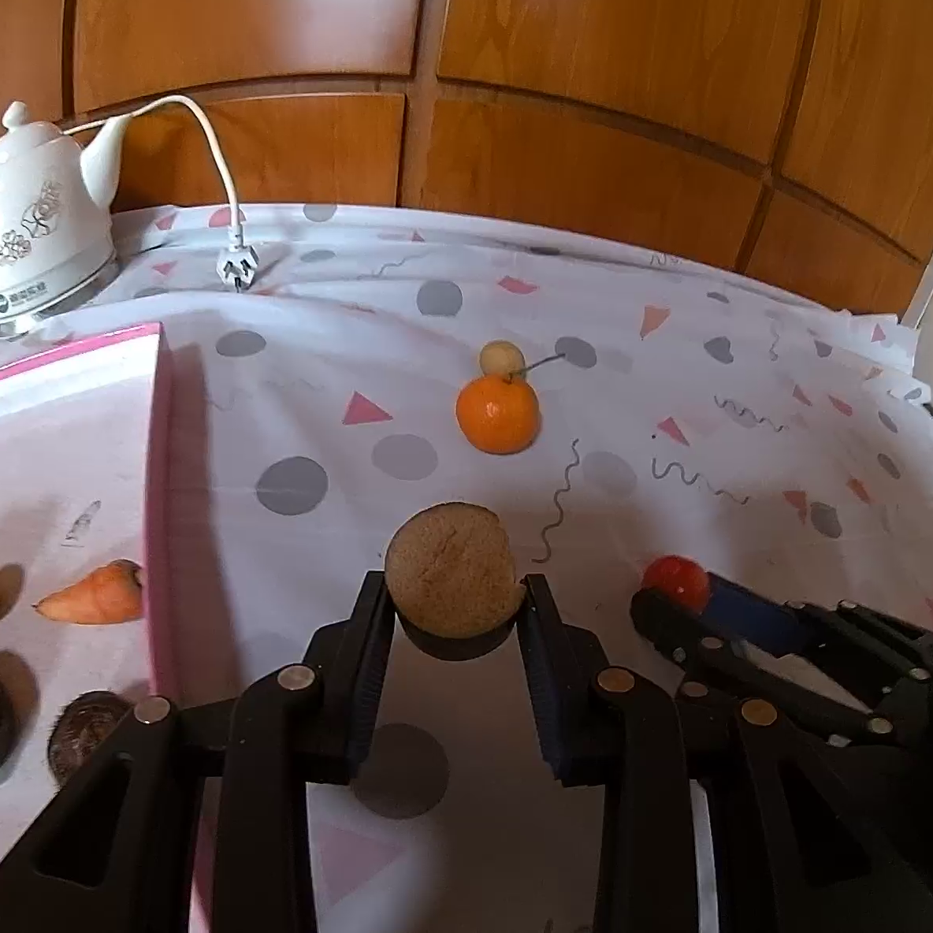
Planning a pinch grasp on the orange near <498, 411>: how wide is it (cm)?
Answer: about 3.9 cm
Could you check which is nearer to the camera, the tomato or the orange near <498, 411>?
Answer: the tomato
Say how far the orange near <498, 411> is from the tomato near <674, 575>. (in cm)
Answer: about 10.4 cm
